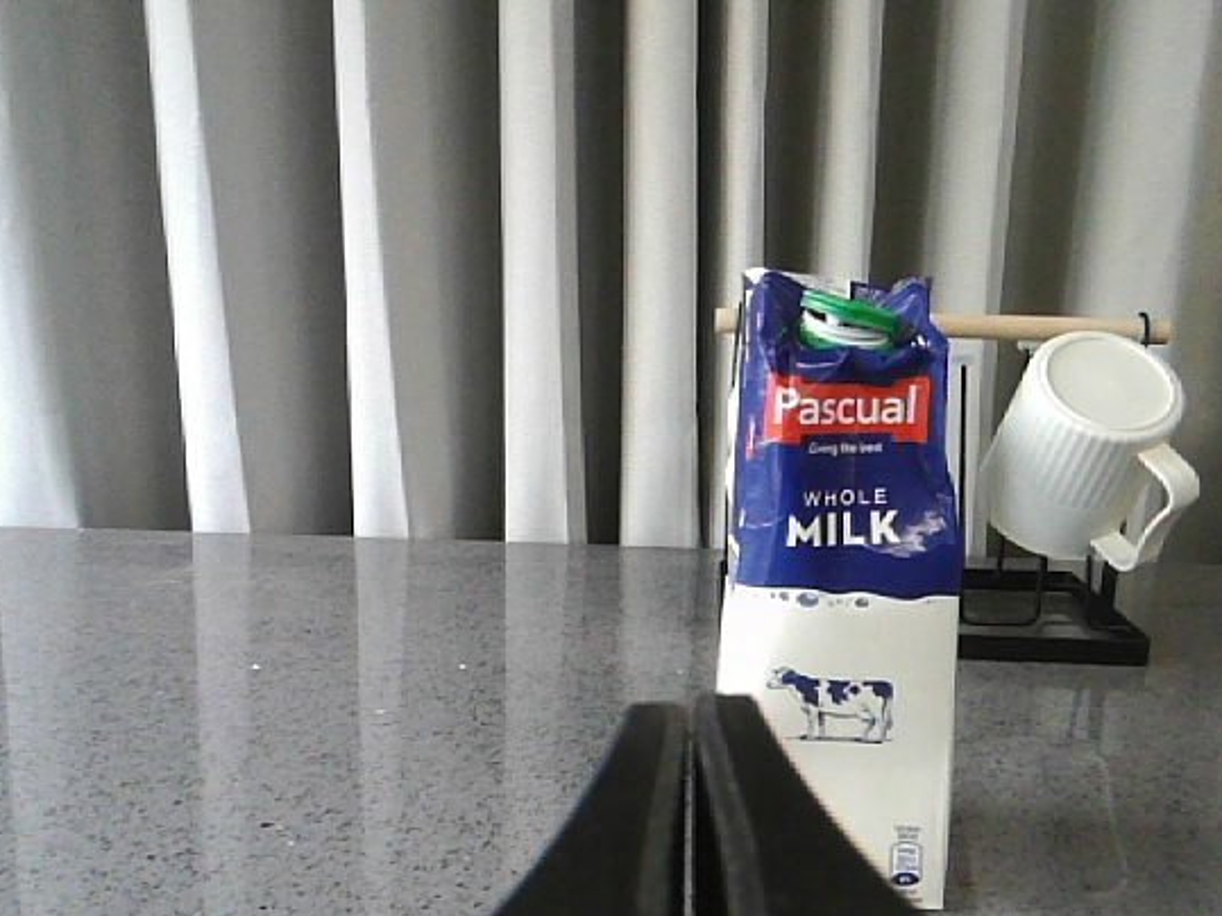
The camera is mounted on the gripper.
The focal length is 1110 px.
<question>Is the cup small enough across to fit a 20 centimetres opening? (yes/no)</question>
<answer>yes</answer>
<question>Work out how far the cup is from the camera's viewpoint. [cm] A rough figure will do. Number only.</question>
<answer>53</answer>
